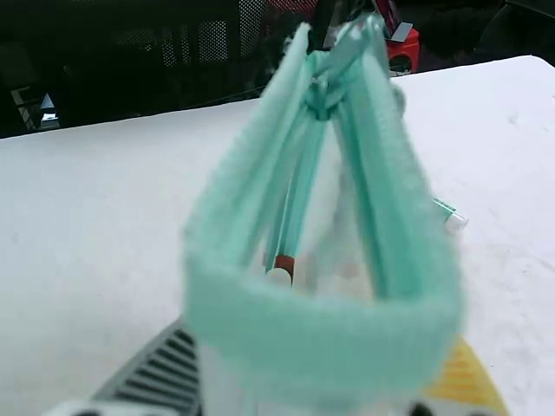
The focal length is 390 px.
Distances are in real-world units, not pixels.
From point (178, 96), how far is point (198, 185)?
0.309 meters

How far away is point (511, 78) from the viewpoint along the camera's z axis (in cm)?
50.9

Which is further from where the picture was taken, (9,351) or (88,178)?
(88,178)

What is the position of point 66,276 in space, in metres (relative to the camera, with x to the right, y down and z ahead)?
(-0.160, 0.050, 0.297)

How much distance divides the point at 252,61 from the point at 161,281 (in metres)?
0.438

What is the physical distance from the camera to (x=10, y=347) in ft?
0.847

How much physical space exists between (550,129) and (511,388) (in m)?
0.317

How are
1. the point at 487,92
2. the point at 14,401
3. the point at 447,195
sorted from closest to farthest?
1. the point at 14,401
2. the point at 447,195
3. the point at 487,92

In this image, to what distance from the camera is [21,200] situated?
35.5 centimetres

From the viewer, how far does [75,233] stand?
328 mm

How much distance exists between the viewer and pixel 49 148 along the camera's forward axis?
0.409 m

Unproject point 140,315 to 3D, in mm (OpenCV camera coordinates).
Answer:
(-97, 73, 274)

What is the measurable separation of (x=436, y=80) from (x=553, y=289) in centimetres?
31.3

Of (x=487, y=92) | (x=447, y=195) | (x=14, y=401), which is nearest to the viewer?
(x=14, y=401)

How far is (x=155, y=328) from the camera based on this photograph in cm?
26.8

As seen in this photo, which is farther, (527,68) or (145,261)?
(527,68)

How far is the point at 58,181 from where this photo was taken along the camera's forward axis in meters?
0.374

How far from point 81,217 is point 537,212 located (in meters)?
0.398

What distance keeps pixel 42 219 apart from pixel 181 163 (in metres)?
0.131

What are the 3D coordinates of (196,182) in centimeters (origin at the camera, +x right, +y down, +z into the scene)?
(-7.8, -2.7, 37.2)

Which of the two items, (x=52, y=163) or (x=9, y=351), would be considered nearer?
(x=9, y=351)

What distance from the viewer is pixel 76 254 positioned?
0.312m

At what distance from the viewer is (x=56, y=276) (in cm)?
29.7
